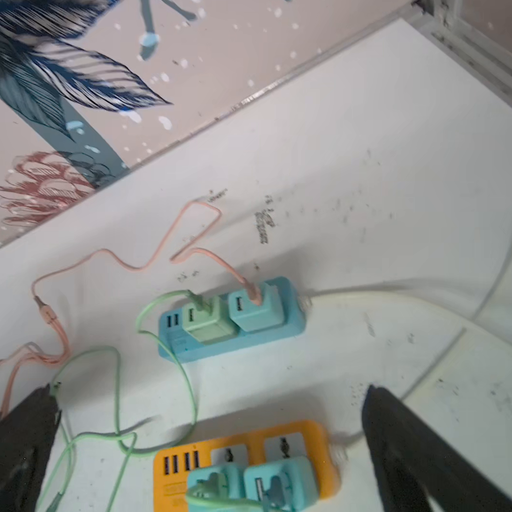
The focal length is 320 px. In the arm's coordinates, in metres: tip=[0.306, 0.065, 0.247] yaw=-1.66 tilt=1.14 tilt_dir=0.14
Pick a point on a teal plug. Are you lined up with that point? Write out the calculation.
Teal plug: pixel (252, 316)
Where the gripper would land if lowered straight down: (339, 449)
Error right in the image ≈ -0.043 m
Error up in the image ≈ 0.089 m
Image right, in the arm's axes = (cos(yaw), sin(yaw)) = (cos(-1.66), sin(-1.66)) = (-0.089, -0.996)
Image up, in the arm's axes = (-sin(yaw), cos(yaw)) = (0.996, -0.089)
Move = error right × image right + error up × image up = -0.043 × (-0.089, -0.996) + 0.089 × (0.996, -0.089) = (0.092, 0.035) m
Goal = tip + move = (0.306, 0.065) + (0.092, 0.035) = (0.398, 0.100) m
Length of the move = √(0.092² + 0.035²) = 0.098 m
Lined up (within 0.02 m)? 0.098 ≥ 0.02, so no
